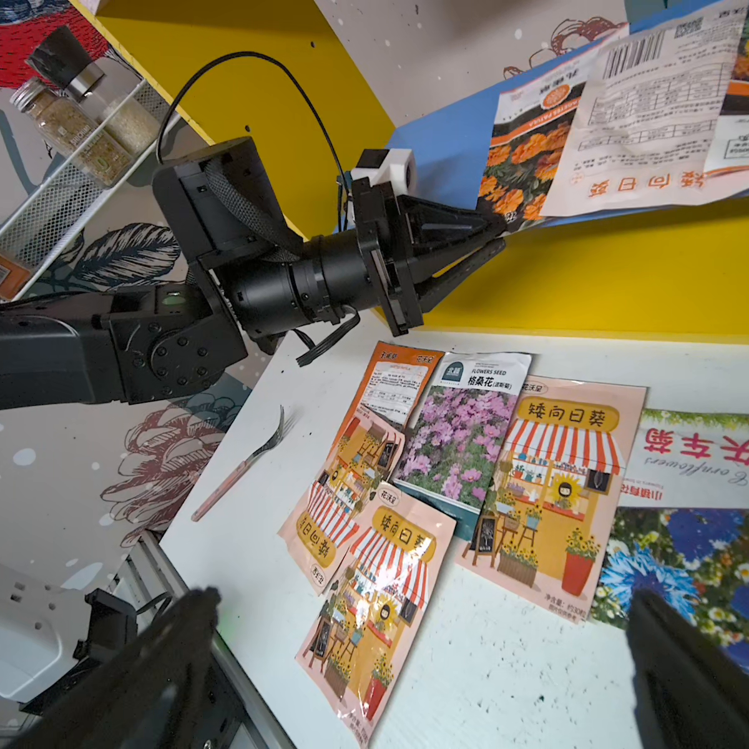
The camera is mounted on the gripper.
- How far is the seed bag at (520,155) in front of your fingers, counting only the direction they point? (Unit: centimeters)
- 31.3 centimeters
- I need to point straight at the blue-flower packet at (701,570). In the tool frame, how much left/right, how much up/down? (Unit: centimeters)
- 17.4 centimeters to the right, 13.0 centimeters down
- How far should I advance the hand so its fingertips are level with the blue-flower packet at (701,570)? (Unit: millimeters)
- 118 millimeters
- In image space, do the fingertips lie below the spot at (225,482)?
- Yes
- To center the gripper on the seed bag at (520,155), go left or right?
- Right
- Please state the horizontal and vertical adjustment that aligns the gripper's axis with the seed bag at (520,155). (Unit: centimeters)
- 8.2 centimeters to the right, 8.1 centimeters up
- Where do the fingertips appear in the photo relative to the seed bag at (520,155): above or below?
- Below
